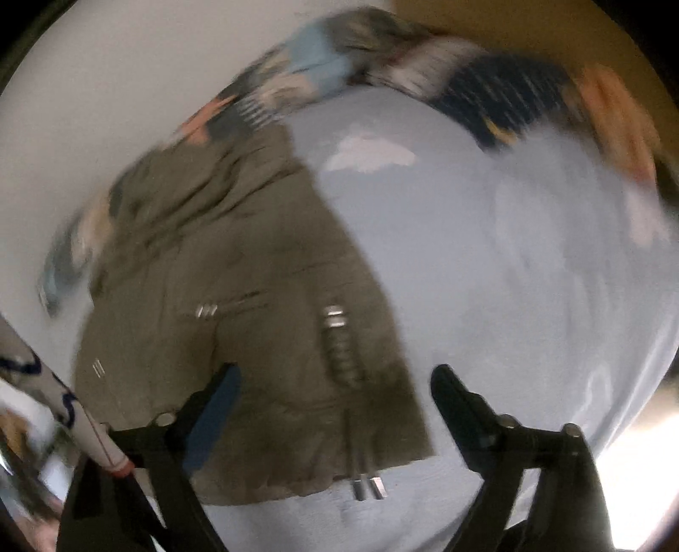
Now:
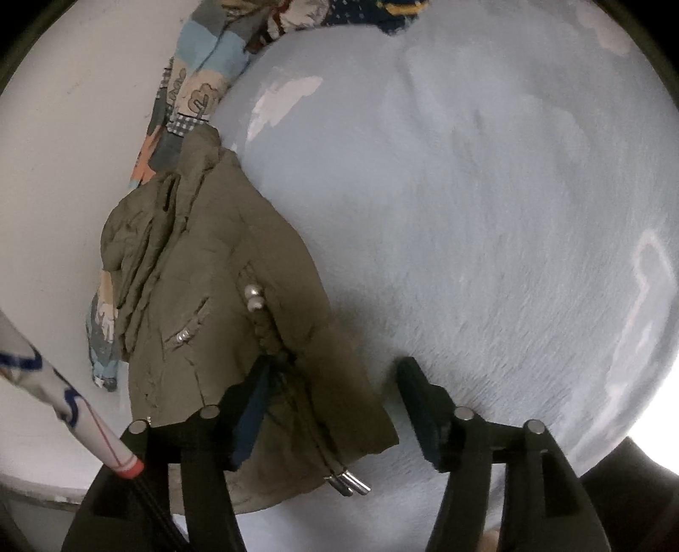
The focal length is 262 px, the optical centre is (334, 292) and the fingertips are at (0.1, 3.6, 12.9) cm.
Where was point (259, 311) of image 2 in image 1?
[341, 331]
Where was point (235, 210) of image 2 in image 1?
[321, 229]
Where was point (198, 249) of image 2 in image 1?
[258, 242]
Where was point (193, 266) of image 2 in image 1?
[245, 252]
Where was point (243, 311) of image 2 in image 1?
[315, 323]
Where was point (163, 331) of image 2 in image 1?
[170, 295]
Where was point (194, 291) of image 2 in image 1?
[242, 278]
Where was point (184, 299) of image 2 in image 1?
[220, 278]
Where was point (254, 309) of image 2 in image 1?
[337, 327]
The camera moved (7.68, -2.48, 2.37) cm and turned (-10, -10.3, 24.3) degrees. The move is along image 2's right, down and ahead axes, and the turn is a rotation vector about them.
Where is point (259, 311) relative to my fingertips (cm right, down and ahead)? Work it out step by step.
Match in image 1: (341, 331)
Lens distortion: small
Without the rotation = (341, 331) rotated by (10, 10.3, -24.3) degrees = (393, 270)
Disparity in x = 393 - 259 = 134 px
Pixels from centre = 393 - 334 = 59 px
Depth = (focal length * move right - pixels from centre * move ahead) / disparity = (262 * 7.68 - 59 * 2.37) / 134 = (2012.16 - 139.83) / 134 = 1872.33 / 134 = 14.0 cm
Right of the camera = (x - centre x) * depth / focal length = (259 - 334) * 14.0 / 262 = -4.0 cm
Down from the camera = (y - centre y) * depth / focal length = (311 - 292) * 14.0 / 262 = 1.0 cm
Offset = (right, down, depth) - fingertips = (-4.0, 1.0, 14.0) - (0.1, 3.6, 12.9) = (-4.1, -2.6, 1.1) cm
Between the fingers? no
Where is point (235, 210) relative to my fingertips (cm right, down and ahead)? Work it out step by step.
Match in image 1: (321, 229)
Lens distortion: too large to triangulate
Depth ≈ 18.7 cm
Right of the camera ≈ -7.8 cm
Down from the camera ≈ -6.4 cm
Offset = (right, down, depth) - fingertips = (-7.8, -6.4, 18.7) - (0.1, 3.6, 12.9) = (-7.9, -10.0, 5.8) cm
Between the fingers? no
